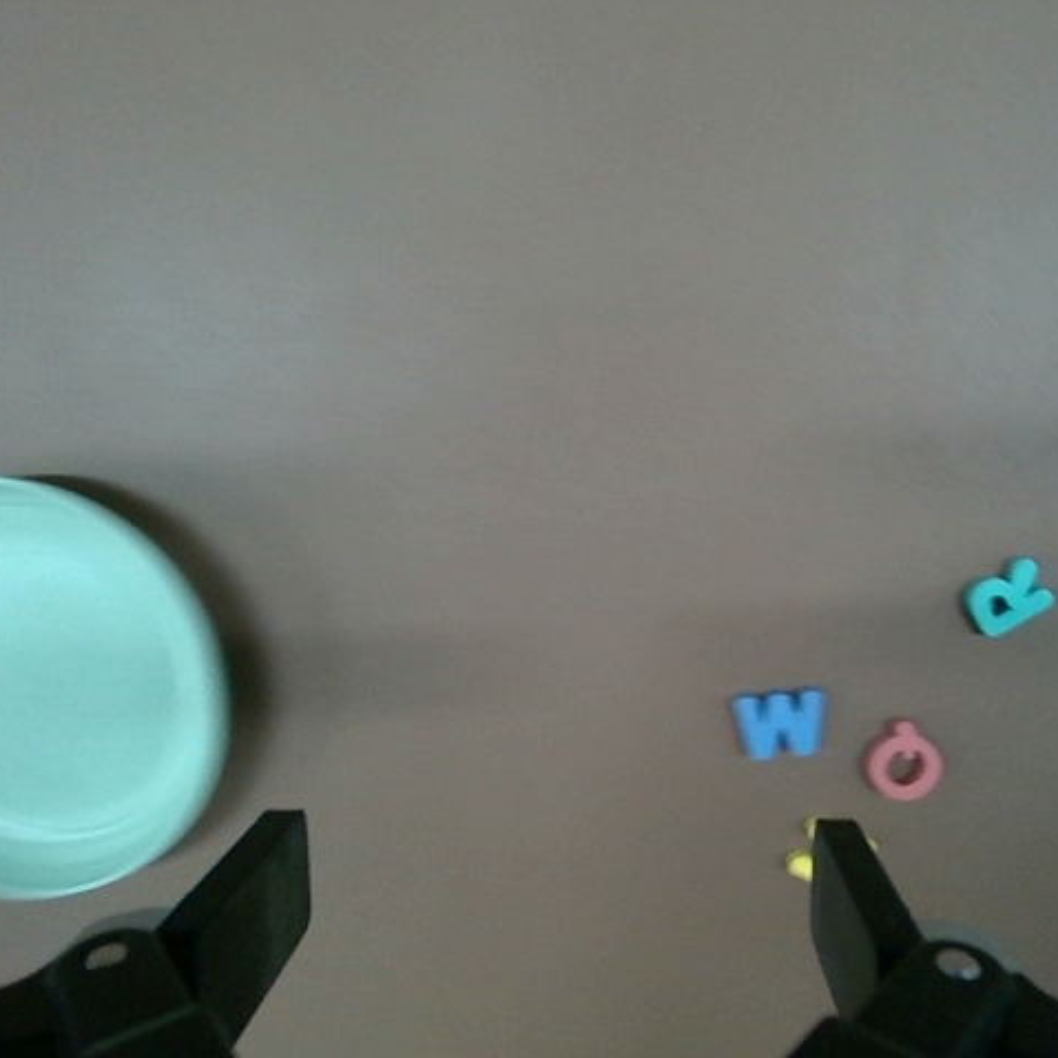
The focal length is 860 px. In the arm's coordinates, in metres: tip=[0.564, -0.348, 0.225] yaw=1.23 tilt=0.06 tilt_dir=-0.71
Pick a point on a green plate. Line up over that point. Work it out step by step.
Green plate: pixel (36, 682)
Spot straight below the gripper: (603, 601)
Offset right in the picture: about -0.270 m
Offset up in the picture: about -0.034 m
Picture right, in the arm's axes = (cos(yaw), sin(yaw)) = (cos(1.23), sin(1.23)) = (0.334, 0.942)
Picture up, in the arm's axes = (-sin(yaw), cos(yaw)) = (-0.942, 0.334)
Move = offset right * picture right + offset up * picture up = -0.270 * (0.334, 0.942) + (-0.034) * (-0.942, 0.334) = (-0.058, -0.266) m
New position = tip + move = (0.564, -0.348) + (-0.058, -0.266) = (0.506, -0.614) m
Distance to move = sqrt((-0.058)^2 + (-0.266)^2) = 0.272 m
Lined up before moving (within 0.02 m)? 0.272 >= 0.02, so no
